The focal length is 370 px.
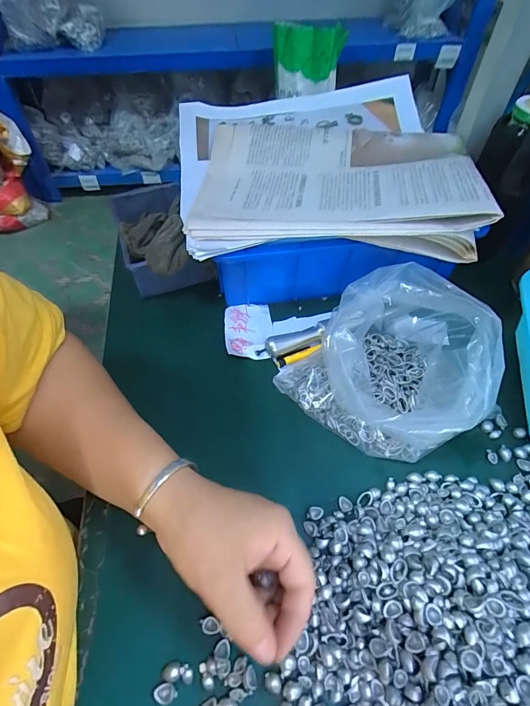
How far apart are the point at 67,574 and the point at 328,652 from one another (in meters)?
0.17

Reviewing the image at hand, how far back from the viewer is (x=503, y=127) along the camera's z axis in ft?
1.24

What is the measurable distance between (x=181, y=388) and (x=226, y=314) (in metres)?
0.10

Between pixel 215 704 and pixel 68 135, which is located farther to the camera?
pixel 68 135

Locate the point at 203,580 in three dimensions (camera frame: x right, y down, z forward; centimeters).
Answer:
(-3.4, 12.5, 20.4)

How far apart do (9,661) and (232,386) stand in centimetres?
24.4

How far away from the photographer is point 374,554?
0.26 metres

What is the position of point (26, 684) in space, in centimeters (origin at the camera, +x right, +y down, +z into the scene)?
(-10.4, 14.5, 16.4)

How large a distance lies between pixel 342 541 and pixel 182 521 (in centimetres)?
12.8

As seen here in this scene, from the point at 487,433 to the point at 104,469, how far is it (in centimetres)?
32.3

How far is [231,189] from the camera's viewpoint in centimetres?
39.5

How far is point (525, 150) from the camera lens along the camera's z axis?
346mm

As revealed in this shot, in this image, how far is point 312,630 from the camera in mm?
252

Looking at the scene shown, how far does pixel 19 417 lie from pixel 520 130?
50.6cm

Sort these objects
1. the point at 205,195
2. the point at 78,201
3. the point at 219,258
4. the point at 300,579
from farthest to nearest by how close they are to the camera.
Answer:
the point at 78,201, the point at 205,195, the point at 219,258, the point at 300,579

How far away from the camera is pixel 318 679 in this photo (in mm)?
237

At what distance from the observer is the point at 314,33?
116.9cm

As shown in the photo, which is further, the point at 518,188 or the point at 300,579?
the point at 518,188

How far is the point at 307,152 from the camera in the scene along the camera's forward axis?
0.42 metres

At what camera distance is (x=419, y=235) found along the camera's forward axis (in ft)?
1.09

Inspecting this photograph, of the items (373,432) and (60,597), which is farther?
(373,432)

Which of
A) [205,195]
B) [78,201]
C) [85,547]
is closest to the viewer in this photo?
[85,547]

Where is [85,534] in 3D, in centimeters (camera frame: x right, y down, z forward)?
(-14.0, 14.2, 29.2)
